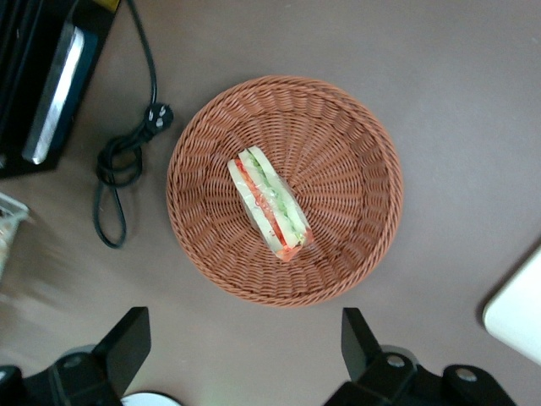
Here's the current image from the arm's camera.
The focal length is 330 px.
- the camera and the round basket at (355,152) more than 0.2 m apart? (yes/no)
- yes
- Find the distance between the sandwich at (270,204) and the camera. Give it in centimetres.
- 36.8 cm
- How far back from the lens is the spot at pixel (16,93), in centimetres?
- 32.9 cm
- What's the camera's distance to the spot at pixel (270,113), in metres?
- 0.423 m
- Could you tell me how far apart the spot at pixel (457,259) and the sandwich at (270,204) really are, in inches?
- 11.6 in
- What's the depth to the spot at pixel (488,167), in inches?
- 17.0 in
